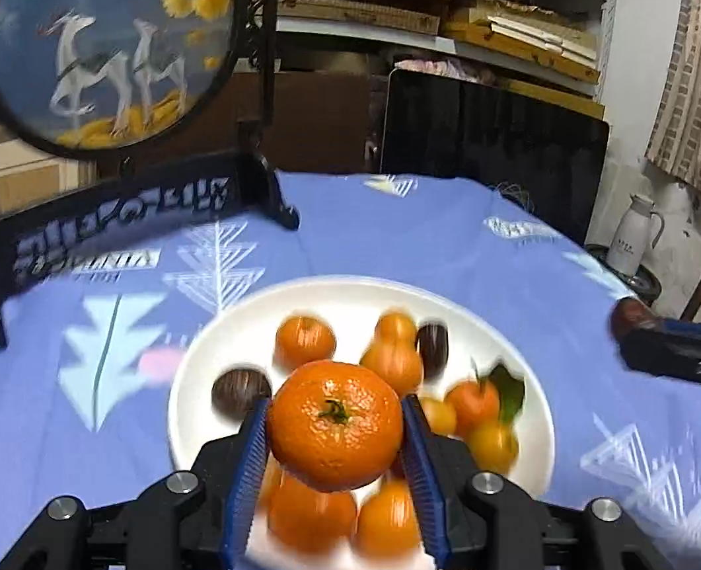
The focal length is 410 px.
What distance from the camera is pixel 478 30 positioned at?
110.9 centimetres

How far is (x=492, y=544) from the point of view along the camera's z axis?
0.194 feet

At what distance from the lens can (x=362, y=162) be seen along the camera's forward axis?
4.224ft

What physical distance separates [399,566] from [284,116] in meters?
1.20

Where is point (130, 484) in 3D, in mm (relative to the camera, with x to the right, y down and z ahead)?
(-135, 122, 202)

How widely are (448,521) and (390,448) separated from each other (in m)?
0.04

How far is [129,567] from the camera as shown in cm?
4.7

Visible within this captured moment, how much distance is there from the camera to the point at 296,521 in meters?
0.17

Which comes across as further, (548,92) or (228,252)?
(548,92)

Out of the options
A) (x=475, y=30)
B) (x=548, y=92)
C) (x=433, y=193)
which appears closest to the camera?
(x=433, y=193)

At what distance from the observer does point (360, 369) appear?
114mm

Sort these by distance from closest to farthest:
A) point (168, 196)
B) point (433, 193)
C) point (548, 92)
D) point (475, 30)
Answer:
point (168, 196)
point (433, 193)
point (475, 30)
point (548, 92)

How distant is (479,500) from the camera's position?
0.07 metres

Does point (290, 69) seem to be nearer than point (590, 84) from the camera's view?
Yes

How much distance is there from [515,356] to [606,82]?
1.75 meters

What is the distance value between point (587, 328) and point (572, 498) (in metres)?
0.23

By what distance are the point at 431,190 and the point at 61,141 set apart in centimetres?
58.7

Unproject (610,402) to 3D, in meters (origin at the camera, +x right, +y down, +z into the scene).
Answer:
(0.246, 0.106, 0.313)

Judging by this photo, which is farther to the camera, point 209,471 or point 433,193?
point 433,193

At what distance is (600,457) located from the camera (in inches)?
10.30

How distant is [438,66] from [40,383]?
138.0 centimetres

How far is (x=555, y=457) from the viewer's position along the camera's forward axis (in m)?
0.26

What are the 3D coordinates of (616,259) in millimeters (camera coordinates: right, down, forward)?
(1019, -110, 1317)
